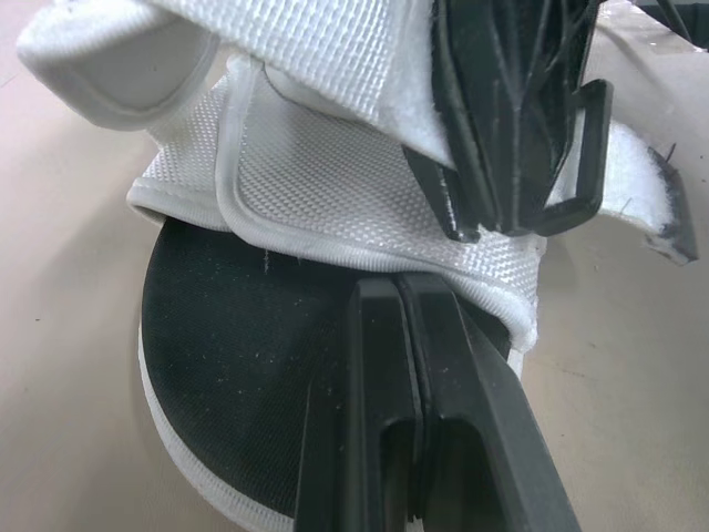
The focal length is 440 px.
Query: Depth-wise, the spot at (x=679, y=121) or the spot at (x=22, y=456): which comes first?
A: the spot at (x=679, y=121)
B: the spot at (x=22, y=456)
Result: B
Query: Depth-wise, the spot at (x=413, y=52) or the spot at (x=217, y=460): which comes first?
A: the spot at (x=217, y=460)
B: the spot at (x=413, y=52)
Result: B
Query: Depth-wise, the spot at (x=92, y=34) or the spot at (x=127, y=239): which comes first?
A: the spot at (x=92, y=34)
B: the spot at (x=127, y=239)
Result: A
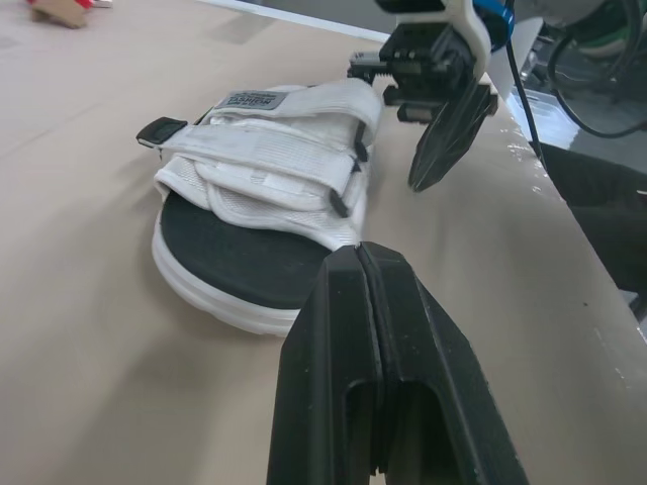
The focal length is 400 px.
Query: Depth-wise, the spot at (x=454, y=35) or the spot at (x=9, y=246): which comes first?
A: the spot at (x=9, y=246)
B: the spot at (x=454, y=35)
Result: A
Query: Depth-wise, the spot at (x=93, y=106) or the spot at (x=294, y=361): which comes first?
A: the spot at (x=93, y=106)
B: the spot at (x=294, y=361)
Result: B
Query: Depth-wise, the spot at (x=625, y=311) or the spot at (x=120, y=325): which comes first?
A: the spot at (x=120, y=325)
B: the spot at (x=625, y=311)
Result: A
